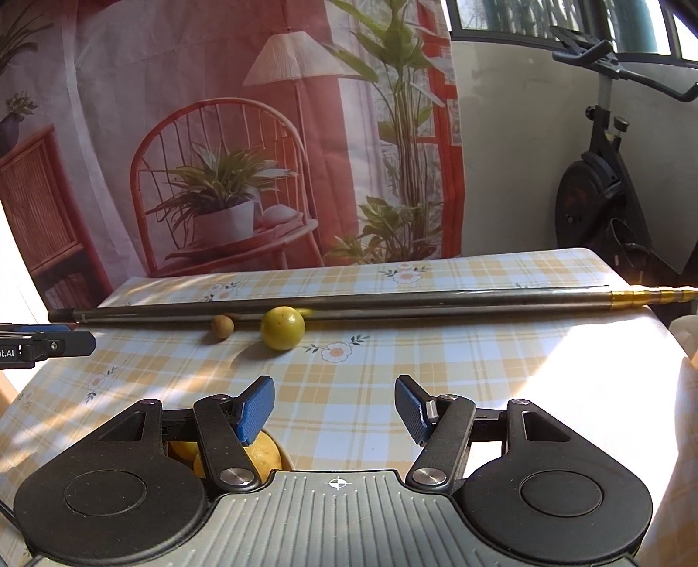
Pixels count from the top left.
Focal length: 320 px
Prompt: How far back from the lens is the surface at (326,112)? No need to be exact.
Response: about 66 centimeters

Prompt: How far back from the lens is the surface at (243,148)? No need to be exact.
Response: about 63 centimeters

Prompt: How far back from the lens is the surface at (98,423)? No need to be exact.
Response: about 28 centimeters

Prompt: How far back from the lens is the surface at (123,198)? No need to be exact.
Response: about 57 centimeters

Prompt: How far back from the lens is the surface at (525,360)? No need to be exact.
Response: about 27 centimeters

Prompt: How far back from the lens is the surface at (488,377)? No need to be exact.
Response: about 26 centimeters

